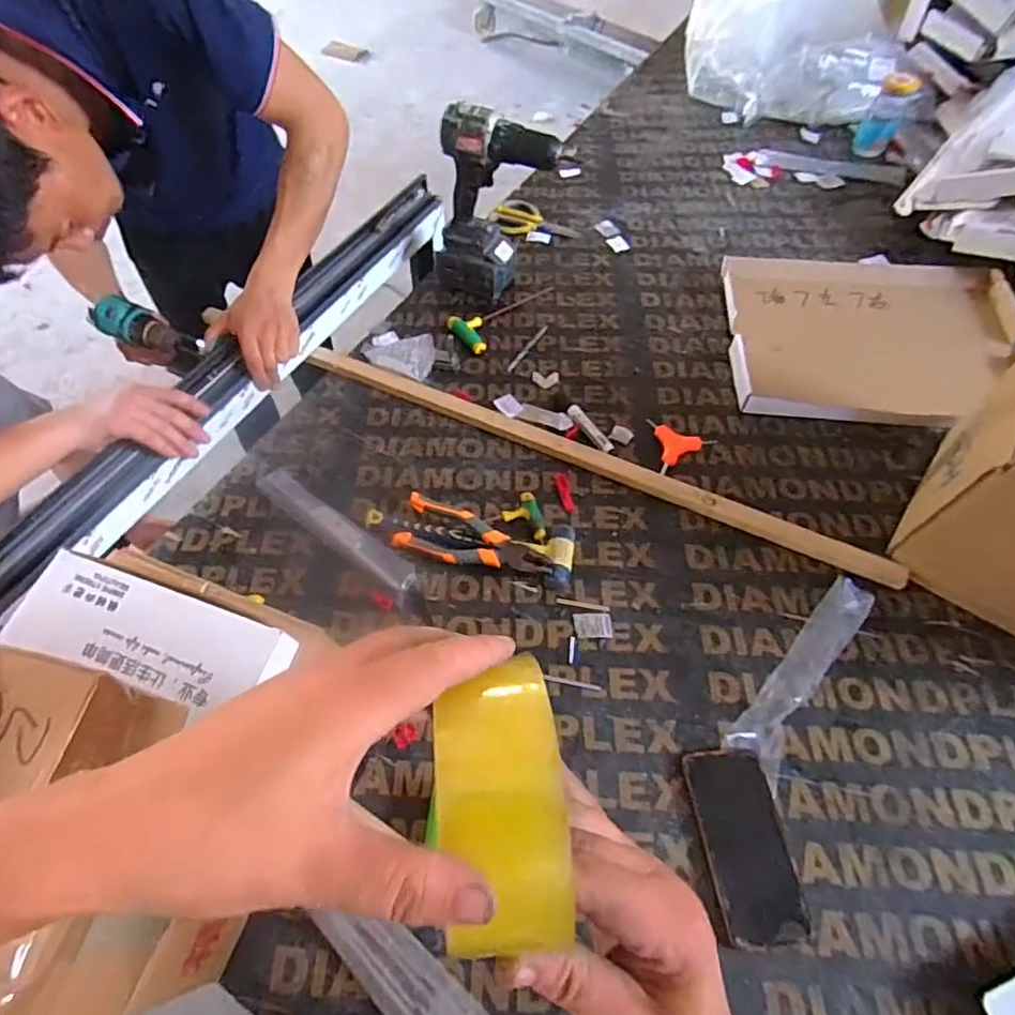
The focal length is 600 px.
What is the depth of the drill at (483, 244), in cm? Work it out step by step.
Edges: (489, 108), (489, 305)
Actual size parallel to the image plane ≈ 29.4 cm
Size in pixels = 305 − 108 = 197 px
Depth = focal length × actual size / size in pixels = 600 × 29.4 / 197 = 89.5 cm
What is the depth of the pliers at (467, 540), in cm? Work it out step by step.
Edges: (411, 509), (547, 560)
Actual size parallel to the image plane ≈ 17.6 cm
Size in pixels = √((547 − 411)² + (560 − 509)²) = 145 px
Depth = focal length × actual size / size in pixels = 600 × 17.6 / 145 = 72.8 cm
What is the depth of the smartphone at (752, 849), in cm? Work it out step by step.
Edges: (718, 748), (773, 947)
Actual size parallel to the image plane ≈ 19.0 cm
Size in pixels = √((773 − 718)² + (947 − 748)²) = 206 px
Depth = focal length × actual size / size in pixels = 600 × 19.0 / 206 = 55.3 cm
